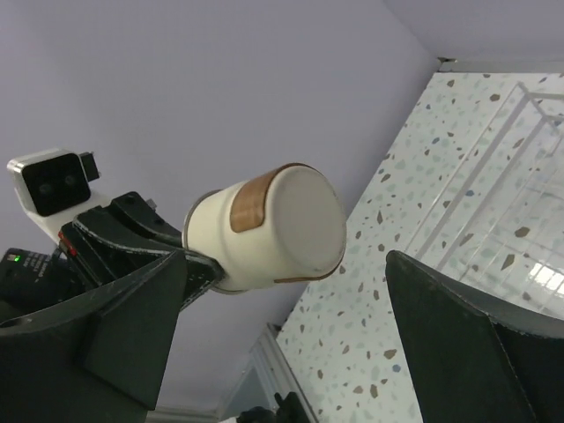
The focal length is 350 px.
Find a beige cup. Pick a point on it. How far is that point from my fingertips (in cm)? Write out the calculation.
Where the fingertips would meet: pixel (285, 258), depth ~ 14.9 cm
Beige cup: pixel (273, 228), depth ~ 17.8 cm
Forward = object depth - fingertip depth = 17.8 - 14.9 = 2.9 cm
Right of the fingertips ~ -0.6 cm
Down from the fingertips ~ -1.2 cm
Straight-line distance = sqrt(forward**2 + right**2 + down**2) = sqrt(2.9**2 + (-0.6)**2 + (-1.2)**2) = 3.2 cm
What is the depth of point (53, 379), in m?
0.068
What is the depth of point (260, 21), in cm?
60.7
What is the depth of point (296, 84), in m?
0.672
